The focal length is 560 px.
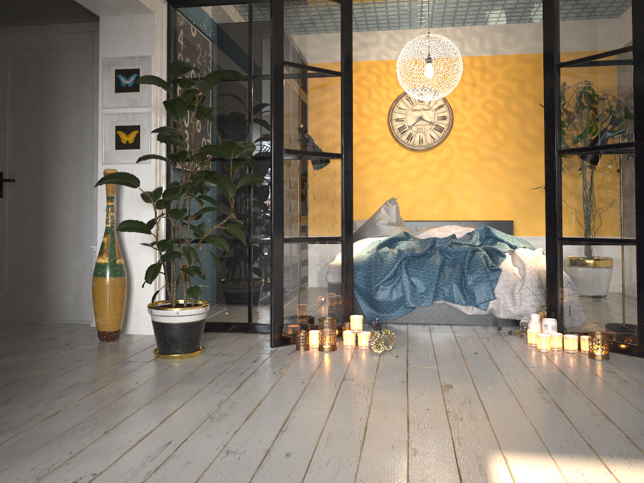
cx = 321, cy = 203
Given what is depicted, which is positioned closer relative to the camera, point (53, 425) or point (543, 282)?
point (53, 425)

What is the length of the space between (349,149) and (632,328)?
200cm

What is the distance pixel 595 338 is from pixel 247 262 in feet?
7.43

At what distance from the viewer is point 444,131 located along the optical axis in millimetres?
6272

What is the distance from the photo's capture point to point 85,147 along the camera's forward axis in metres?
4.33

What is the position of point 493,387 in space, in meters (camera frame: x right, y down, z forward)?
(0.80, 0.86, 2.60)

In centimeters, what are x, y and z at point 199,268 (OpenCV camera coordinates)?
(-76, 41, 345)

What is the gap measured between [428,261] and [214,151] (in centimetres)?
183

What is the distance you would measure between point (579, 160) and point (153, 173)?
9.14 ft

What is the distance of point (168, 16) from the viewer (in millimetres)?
4012

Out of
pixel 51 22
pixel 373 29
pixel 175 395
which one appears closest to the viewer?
pixel 175 395

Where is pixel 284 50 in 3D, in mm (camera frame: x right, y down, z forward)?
(-234, -956, 3480)

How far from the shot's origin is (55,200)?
14.3ft

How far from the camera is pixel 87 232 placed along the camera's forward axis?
429cm

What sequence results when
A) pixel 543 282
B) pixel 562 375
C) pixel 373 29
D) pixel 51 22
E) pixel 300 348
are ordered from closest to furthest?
1. pixel 562 375
2. pixel 300 348
3. pixel 543 282
4. pixel 51 22
5. pixel 373 29

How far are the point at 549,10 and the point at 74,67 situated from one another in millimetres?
3502

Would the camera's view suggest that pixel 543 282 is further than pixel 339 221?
Yes

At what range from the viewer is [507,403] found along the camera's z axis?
7.83 feet

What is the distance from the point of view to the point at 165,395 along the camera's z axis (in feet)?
8.19

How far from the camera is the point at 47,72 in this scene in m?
4.40

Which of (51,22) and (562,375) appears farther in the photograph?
(51,22)

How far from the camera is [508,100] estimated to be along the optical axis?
6.22 meters

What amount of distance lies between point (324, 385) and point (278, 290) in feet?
2.89
